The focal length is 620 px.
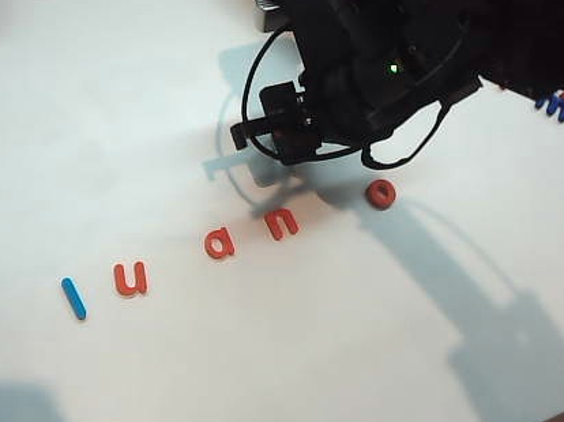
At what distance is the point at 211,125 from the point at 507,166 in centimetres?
27.9

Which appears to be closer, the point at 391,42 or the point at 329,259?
the point at 391,42

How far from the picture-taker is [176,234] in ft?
1.559

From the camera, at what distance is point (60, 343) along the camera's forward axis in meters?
0.420

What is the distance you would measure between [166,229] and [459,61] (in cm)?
25.4

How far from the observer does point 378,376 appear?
0.475 metres

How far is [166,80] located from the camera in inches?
20.74

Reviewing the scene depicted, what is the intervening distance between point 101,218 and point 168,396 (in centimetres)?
14.2

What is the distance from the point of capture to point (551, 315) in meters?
0.540

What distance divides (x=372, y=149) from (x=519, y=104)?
0.575 ft

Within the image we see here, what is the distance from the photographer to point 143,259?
460 mm

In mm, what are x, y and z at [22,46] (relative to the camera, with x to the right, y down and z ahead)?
(-214, -136, 501)

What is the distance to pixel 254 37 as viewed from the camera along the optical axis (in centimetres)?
57.2

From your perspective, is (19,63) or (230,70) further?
(230,70)

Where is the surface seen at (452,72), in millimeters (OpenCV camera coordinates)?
(88, -71, 326)

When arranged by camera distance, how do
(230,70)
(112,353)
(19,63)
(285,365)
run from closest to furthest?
(112,353) < (285,365) < (19,63) < (230,70)

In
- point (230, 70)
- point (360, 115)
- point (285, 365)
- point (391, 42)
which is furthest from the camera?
point (230, 70)

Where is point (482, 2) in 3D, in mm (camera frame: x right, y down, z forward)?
(91, -95, 290)

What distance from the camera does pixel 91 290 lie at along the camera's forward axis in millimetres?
440

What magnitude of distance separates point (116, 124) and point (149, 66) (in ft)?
0.216

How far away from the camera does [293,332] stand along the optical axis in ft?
1.543

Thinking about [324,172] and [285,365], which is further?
[324,172]

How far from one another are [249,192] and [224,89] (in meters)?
0.100
